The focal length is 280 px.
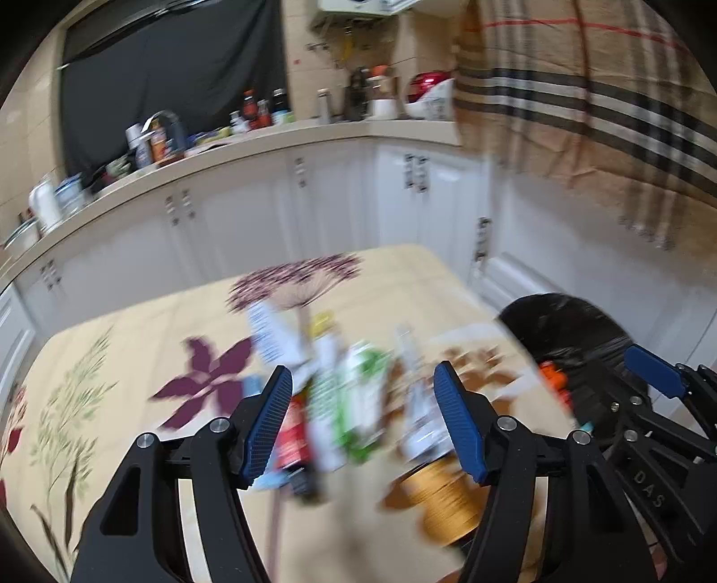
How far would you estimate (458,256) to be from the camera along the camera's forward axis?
752 mm

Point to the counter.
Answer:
(167,171)

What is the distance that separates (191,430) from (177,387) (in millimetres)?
54

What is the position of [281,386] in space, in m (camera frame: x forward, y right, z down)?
(0.102, -0.032, 0.034)

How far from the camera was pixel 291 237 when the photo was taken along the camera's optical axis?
1.073m

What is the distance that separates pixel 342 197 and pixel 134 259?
35.46 inches

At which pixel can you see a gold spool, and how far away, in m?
[444, 498], 0.113 m

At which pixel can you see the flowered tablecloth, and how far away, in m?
(134, 350), 0.244 m

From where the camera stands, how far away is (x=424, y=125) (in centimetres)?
63.7

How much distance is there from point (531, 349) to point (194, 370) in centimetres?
49.4

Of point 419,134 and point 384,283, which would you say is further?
point 419,134

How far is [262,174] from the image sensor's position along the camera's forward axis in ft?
2.889

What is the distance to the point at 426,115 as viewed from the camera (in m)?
0.792

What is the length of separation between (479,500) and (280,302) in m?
0.264

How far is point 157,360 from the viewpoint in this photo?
9.10 inches

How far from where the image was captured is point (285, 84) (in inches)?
44.29

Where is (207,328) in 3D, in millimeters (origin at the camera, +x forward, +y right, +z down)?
(270, -172, 31)

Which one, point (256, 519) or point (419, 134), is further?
point (419, 134)

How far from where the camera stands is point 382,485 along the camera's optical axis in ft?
0.461

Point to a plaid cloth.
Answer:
(582,111)

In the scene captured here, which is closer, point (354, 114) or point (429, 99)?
point (429, 99)
